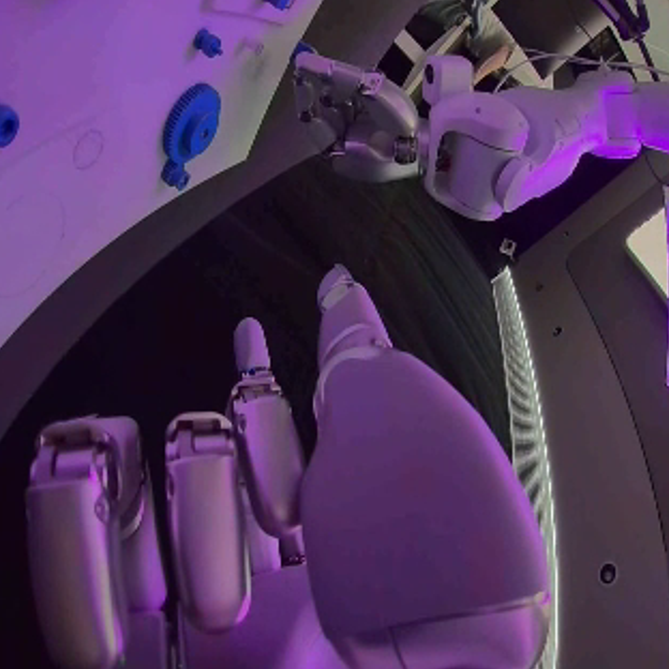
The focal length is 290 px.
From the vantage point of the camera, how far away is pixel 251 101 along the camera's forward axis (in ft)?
0.926

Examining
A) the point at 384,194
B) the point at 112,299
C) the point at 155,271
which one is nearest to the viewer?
the point at 112,299

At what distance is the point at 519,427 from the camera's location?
1.498 metres

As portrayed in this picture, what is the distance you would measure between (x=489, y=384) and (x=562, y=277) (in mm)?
1193

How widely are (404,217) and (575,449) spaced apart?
1416mm

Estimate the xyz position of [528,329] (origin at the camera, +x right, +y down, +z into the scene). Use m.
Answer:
(1.490, -0.081, 1.957)

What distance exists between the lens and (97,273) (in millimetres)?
224

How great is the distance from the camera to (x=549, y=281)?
6.690 ft

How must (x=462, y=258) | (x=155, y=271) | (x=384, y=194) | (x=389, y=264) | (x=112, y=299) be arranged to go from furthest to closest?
1. (x=462, y=258)
2. (x=384, y=194)
3. (x=389, y=264)
4. (x=155, y=271)
5. (x=112, y=299)

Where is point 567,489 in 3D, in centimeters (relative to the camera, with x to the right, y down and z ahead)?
(112.4, 54.1, 103.2)

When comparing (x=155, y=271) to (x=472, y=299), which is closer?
(x=155, y=271)

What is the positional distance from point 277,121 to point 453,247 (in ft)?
7.206

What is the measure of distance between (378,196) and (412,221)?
32.6 centimetres

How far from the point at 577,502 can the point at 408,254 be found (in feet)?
4.197

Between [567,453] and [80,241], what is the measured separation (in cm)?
177.1

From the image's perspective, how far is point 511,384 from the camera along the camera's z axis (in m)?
1.773

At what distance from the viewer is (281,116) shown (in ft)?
1.297

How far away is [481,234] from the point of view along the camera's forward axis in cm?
271.2

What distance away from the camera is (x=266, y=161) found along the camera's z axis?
465 mm

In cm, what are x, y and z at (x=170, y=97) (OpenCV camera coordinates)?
(-11.8, -14.7, 17.3)

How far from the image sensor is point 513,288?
2.436 meters

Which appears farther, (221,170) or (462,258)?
(462,258)
